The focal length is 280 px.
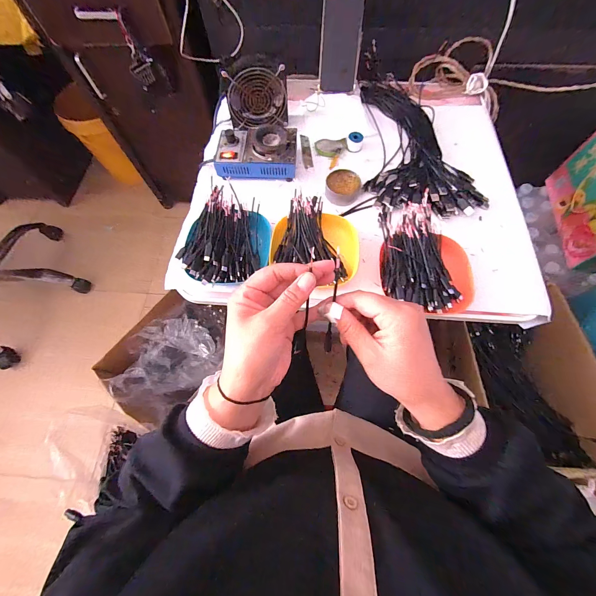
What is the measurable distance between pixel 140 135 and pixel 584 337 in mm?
1275

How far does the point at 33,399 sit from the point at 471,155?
1482 millimetres

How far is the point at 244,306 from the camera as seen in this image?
0.247 metres

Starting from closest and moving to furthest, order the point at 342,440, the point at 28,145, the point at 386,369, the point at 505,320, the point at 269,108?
the point at 386,369, the point at 342,440, the point at 505,320, the point at 269,108, the point at 28,145

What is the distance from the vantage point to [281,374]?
26.2 centimetres

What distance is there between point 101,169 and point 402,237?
1332 mm

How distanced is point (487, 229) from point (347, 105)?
38.1 cm

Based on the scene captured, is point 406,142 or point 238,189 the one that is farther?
point 406,142

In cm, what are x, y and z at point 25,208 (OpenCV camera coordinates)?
(-110.9, -36.6, 112.8)

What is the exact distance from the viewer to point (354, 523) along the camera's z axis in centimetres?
21.9

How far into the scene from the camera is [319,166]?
0.547m

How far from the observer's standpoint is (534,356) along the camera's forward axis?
0.696 meters

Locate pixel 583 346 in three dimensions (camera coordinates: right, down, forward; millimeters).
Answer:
(620, 106, 602)

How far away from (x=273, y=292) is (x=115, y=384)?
60.0 centimetres

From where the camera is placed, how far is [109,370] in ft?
2.216

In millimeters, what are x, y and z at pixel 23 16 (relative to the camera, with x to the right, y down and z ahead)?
(-589, -606, 595)

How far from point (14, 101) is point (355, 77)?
0.926 metres

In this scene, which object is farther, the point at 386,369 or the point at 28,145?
the point at 28,145

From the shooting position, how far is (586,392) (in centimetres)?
59.2

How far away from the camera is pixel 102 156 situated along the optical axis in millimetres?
1079

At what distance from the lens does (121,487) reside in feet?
0.888

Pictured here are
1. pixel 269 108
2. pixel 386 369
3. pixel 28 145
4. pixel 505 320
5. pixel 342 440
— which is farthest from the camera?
pixel 28 145

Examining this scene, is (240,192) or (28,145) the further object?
(28,145)
